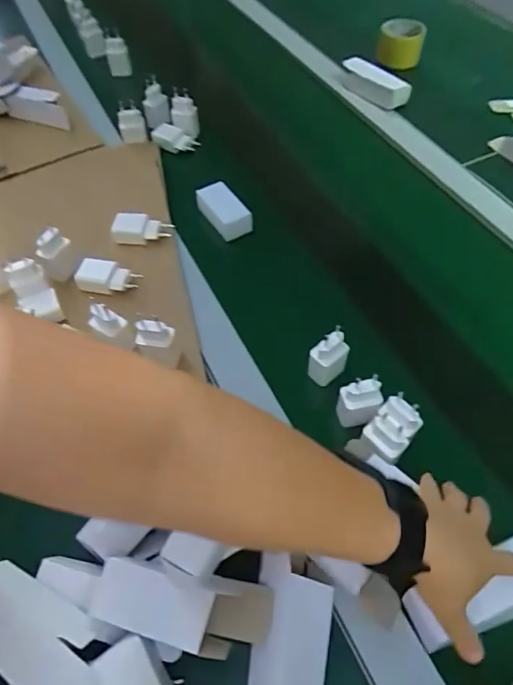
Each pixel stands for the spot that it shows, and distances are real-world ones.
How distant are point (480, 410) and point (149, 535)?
1.410ft

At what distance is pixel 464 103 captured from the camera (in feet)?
2.928

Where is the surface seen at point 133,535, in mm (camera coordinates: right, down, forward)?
(-106, 166, 410)

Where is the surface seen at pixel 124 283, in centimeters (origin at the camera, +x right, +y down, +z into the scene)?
(-16.9, -7.5, 60.7)

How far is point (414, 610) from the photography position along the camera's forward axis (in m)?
0.400

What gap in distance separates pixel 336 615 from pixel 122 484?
0.910ft

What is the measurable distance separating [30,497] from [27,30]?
1.208 meters

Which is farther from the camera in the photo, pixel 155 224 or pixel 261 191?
pixel 261 191

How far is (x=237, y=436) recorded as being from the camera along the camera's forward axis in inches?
9.77

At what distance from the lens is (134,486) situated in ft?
0.752

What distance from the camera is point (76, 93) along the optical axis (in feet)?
3.224

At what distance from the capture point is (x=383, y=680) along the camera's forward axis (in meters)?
0.383

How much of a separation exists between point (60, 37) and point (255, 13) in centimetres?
42.9

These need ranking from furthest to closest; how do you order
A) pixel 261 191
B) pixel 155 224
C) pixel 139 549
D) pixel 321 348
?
1. pixel 261 191
2. pixel 155 224
3. pixel 321 348
4. pixel 139 549

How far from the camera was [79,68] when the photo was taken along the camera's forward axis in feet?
3.160

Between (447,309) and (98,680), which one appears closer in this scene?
(98,680)

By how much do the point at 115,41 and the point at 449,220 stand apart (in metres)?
0.711

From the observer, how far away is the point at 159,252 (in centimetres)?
64.9

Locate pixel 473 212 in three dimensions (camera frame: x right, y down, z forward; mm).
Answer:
(314, -188, 688)

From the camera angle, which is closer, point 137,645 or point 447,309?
point 137,645

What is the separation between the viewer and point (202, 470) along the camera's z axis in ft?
0.782

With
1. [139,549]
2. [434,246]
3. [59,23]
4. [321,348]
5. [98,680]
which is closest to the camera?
[98,680]

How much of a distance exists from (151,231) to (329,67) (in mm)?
561
